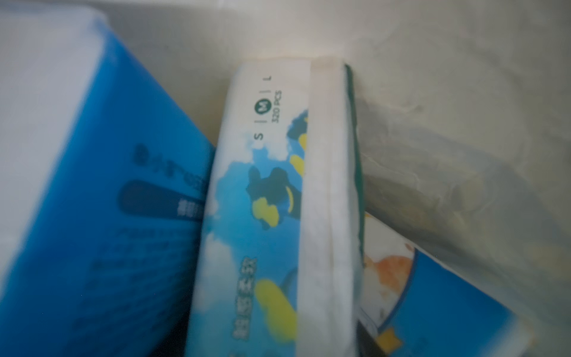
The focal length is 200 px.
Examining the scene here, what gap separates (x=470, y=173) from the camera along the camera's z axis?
0.09m

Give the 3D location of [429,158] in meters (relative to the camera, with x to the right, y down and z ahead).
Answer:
(0.076, -0.009, 0.097)

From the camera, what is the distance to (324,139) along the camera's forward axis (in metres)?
0.07

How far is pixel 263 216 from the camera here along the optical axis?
62mm

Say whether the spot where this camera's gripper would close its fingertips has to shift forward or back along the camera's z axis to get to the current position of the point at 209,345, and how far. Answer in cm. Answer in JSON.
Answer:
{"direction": "back", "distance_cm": 4.0}

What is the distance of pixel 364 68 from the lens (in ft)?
0.23

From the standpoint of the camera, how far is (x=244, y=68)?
7.6 centimetres

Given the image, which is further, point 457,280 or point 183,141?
point 457,280

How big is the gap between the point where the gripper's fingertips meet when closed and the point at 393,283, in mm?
57

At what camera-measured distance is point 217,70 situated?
79 millimetres

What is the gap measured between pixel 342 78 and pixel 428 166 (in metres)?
0.07

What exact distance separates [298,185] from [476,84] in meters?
0.06

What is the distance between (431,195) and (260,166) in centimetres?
11.4

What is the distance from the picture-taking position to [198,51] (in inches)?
2.80

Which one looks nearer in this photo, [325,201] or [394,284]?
[325,201]

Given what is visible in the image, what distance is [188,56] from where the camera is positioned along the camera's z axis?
0.239 feet

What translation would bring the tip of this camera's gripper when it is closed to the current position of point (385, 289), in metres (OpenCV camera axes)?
(0.053, -0.001, 0.000)

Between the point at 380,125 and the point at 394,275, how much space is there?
0.221ft

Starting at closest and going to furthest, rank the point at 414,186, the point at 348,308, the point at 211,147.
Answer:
the point at 348,308 → the point at 211,147 → the point at 414,186

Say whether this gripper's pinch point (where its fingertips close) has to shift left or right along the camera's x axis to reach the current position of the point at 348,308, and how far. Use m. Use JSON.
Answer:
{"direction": "right", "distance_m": 0.020}

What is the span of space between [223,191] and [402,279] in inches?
3.68

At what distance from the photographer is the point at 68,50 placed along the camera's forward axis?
4.7cm

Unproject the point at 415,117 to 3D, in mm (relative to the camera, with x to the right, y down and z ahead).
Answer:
(58, -23, 80)

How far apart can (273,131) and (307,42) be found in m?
0.03

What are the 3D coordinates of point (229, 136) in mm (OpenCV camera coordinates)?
(-15, -14, 71)

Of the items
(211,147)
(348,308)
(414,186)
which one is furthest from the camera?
(414,186)

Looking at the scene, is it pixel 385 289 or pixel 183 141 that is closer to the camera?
pixel 183 141
